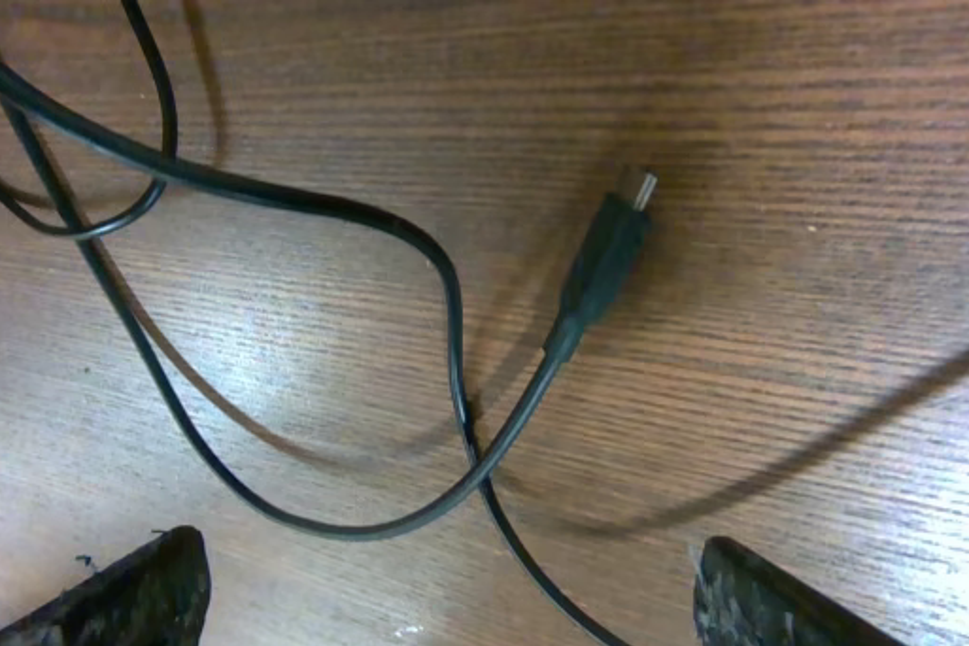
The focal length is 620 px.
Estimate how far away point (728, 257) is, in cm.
11.6
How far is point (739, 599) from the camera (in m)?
0.081
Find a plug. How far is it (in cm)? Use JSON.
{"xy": [611, 246], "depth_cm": 11.9}
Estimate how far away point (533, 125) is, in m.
0.122
